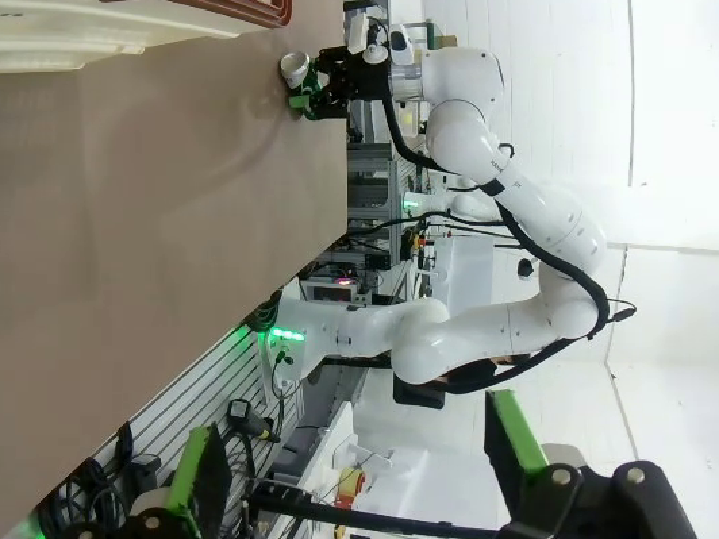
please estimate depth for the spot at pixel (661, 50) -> That's 334.4 centimeters.
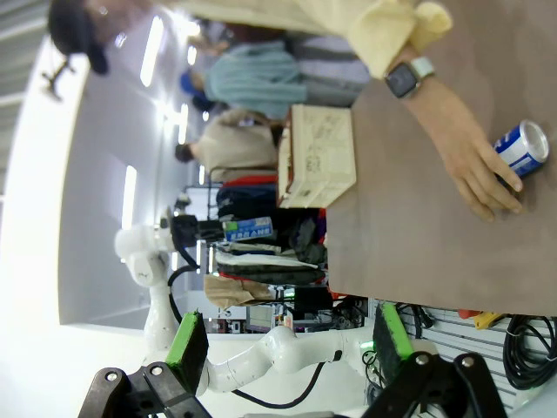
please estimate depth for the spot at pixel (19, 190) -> That's 164.2 centimeters.
